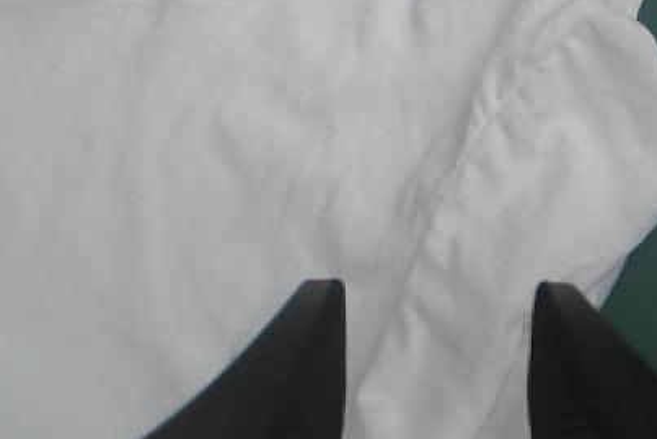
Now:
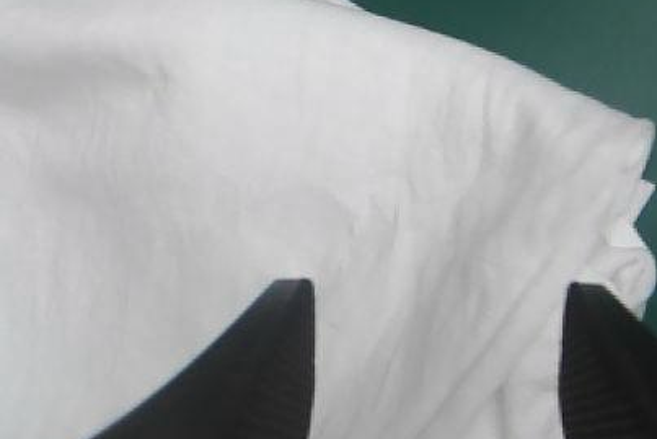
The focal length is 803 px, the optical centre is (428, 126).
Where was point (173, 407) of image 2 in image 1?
on the gripper
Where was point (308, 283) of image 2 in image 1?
on the gripper
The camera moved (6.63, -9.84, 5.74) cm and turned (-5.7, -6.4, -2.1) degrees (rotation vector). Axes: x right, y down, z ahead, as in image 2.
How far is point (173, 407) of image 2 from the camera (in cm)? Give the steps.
Match in image 1: it moves with the camera, so can't triangulate
Estimated depth ≈ 8.3 cm
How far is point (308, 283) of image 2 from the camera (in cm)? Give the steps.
Match in image 1: it moves with the camera, so can't triangulate
Estimated depth ≈ 11.9 cm
